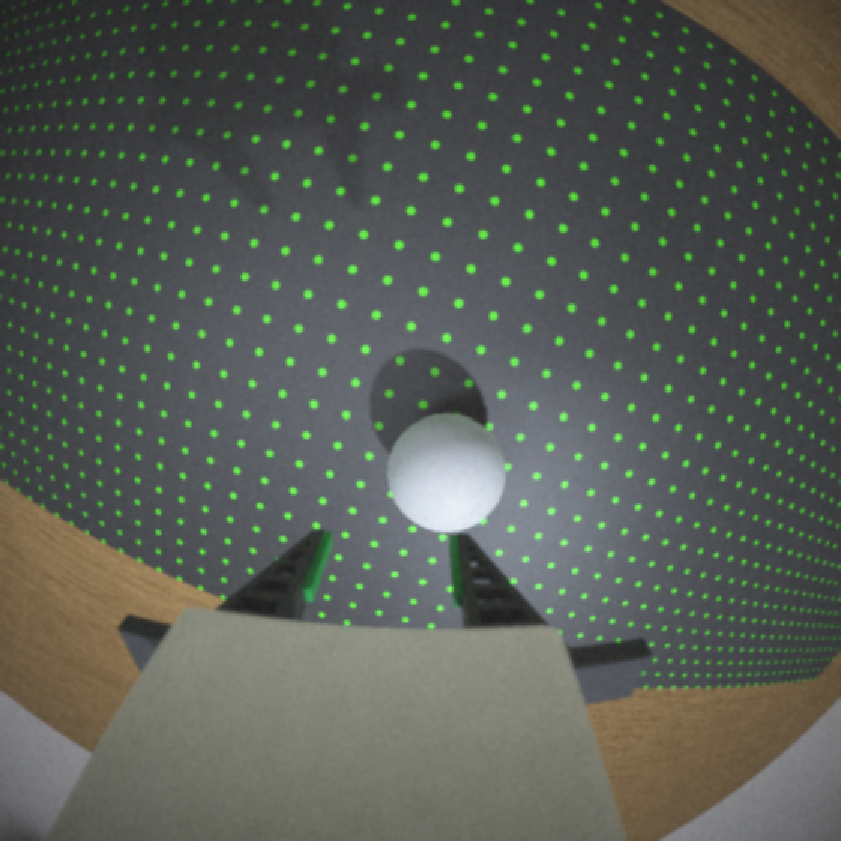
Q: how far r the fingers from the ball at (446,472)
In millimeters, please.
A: 85 millimeters
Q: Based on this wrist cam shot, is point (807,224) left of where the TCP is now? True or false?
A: False
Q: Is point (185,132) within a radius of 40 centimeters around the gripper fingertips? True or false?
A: True
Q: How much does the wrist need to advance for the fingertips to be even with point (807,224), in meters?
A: 0.138 meters
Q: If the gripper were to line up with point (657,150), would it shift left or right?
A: Right
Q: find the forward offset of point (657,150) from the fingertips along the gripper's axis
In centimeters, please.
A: 13.9 centimeters
